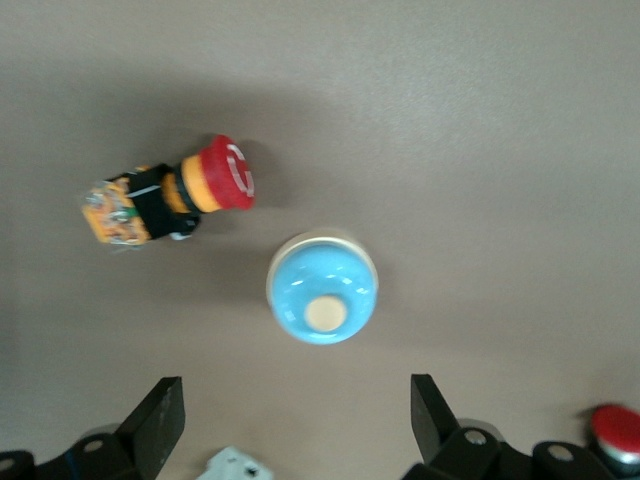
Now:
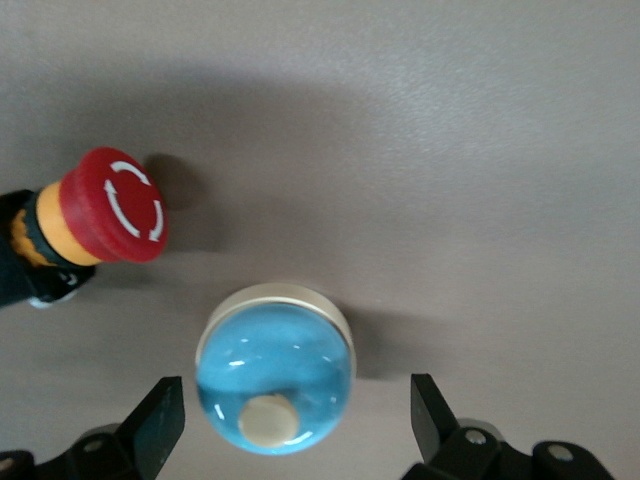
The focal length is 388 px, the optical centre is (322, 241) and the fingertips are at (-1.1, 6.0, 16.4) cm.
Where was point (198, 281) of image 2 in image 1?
[268, 228]
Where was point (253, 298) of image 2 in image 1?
[310, 238]
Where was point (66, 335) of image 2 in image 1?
[175, 266]
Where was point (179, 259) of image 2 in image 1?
[256, 212]
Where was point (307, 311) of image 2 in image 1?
[348, 248]
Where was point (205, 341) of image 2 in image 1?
[277, 267]
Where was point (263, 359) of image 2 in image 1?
[321, 275]
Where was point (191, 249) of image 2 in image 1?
[265, 206]
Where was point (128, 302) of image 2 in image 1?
[219, 243]
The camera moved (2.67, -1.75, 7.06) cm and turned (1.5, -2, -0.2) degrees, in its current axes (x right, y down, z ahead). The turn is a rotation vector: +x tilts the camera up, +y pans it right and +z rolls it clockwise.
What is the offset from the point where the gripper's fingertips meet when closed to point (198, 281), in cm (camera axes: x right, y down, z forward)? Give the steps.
Same point in image 1: (268, 228)
Lens distortion: small
With the camera's turn undone = (268, 228) rotated by (-1.5, 2, 0.2) degrees = (282, 238)
Disparity in x = 282 - 198 = 84 px
Pixels from centre = 282 - 322 = -40 px
Depth = (focal length · move right - pixels from centre · move ahead) / disparity = (388 · 2.67 - (-40) · 7.06) / 84 = (1035.96 - (-282.4)) / 84 = 1318.36 / 84 = 15.7 cm
Right of the camera = (x - centre x) · depth / focal length = (198 - 322) · 15.7 / 388 = -5.0 cm
Down from the camera = (y - centre y) · depth / focal length = (281 - 241) · 15.7 / 388 = 1.6 cm
From the fingertips = (right, down, depth) - fingertips = (-5.0, 1.6, 15.7) - (-1.1, 6.0, 16.4) = (-3.9, -4.4, -0.7) cm
Between the fingers? no
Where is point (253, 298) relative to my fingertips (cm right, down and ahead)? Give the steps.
Same point in image 1: (310, 238)
Lens distortion: small
With the camera's turn undone = (310, 238) rotated by (-1.5, 2, 0.2) degrees = (324, 248)
Disparity in x = 324 - 253 = 71 px
Pixels from centre = 324 - 322 = 2 px
Depth = (focal length · move right - pixels from centre · move ahead) / disparity = (388 · 2.67 - 2 · 7.06) / 71 = (1035.96 - 14.12) / 71 = 1021.84 / 71 = 14.4 cm
Right of the camera = (x - centre x) · depth / focal length = (253 - 322) · 14.4 / 388 = -2.6 cm
Down from the camera = (y - centre y) · depth / focal length = (298 - 241) · 14.4 / 388 = 2.1 cm
From the fingertips = (right, down, depth) - fingertips = (-2.6, 2.1, 14.4) - (-1.1, 6.0, 16.4) = (-1.5, -3.9, -2.0) cm
Between the fingers? no
